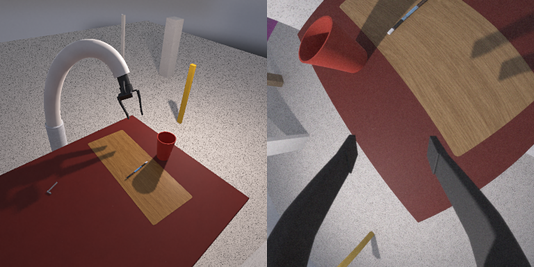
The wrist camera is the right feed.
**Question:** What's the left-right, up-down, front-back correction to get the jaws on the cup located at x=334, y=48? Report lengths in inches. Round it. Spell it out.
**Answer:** Left: three inches / up: four inches / forward: four inches.

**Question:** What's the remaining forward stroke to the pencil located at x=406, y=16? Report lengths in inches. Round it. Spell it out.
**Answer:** Seven inches.

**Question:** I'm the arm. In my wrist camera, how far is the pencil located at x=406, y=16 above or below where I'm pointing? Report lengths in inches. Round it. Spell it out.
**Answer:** Up: seven inches.

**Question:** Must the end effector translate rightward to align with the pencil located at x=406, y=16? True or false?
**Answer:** True.

